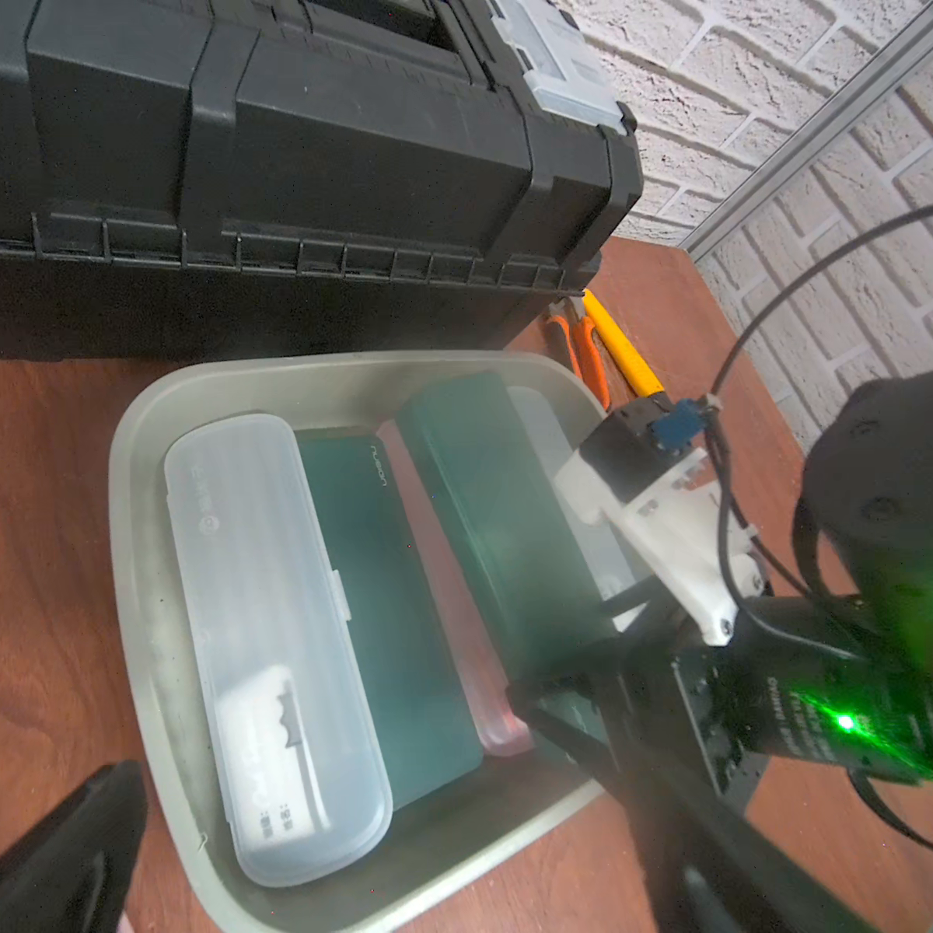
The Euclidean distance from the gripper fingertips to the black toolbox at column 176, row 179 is 237 millimetres.
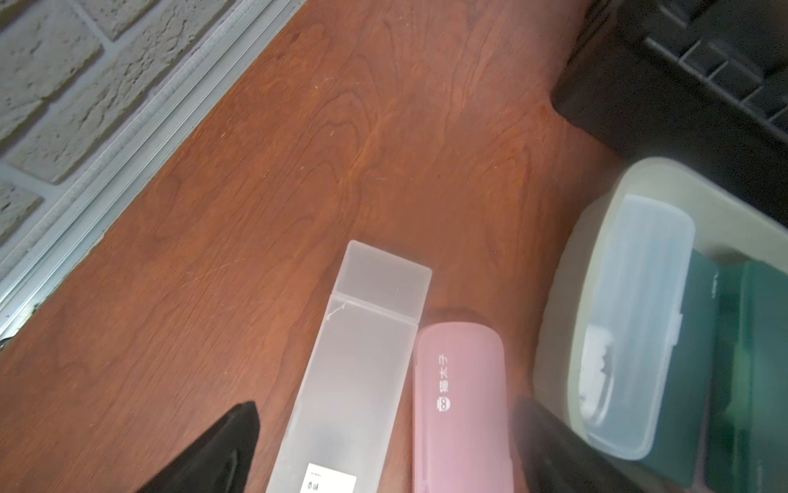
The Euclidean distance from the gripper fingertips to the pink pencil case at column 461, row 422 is 148 millimetres.
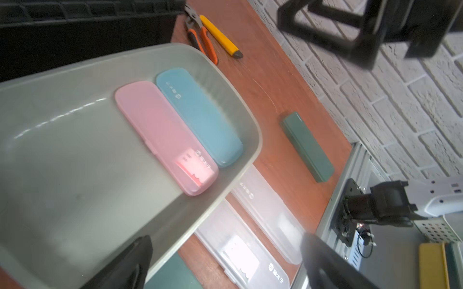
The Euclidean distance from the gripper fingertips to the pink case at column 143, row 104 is 267 millimetres.
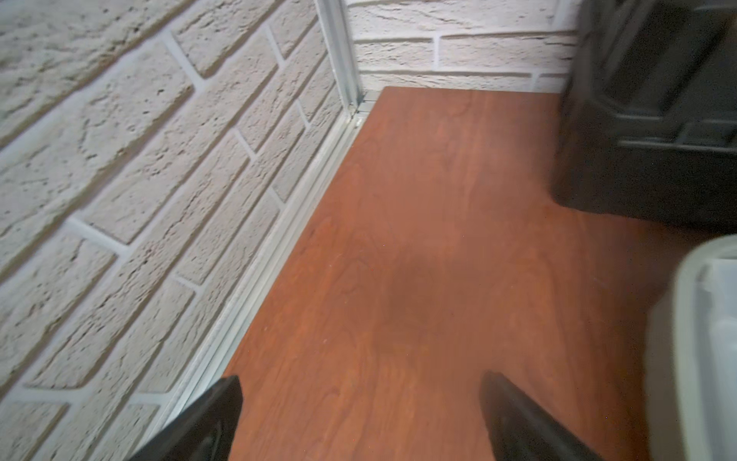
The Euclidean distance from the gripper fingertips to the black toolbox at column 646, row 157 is 253 millimetres.
